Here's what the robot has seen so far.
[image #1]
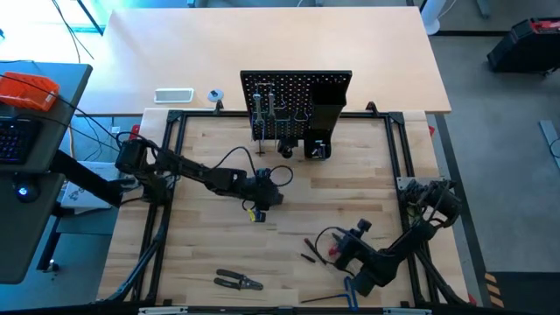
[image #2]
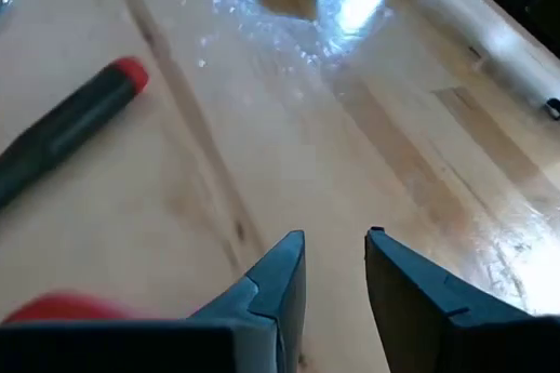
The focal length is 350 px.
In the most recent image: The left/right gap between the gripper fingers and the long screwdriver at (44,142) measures 0.090 m left.
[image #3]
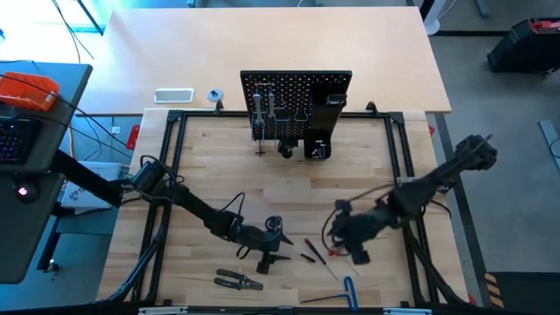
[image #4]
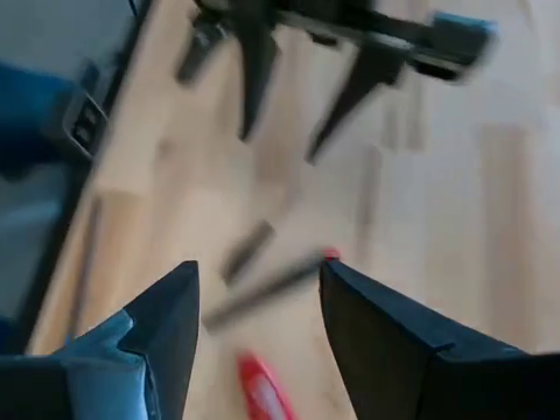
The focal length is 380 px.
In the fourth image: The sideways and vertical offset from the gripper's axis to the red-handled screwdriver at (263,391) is 0.013 m right and 0.141 m down.
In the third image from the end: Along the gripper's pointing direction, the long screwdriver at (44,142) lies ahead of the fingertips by 0.008 m.
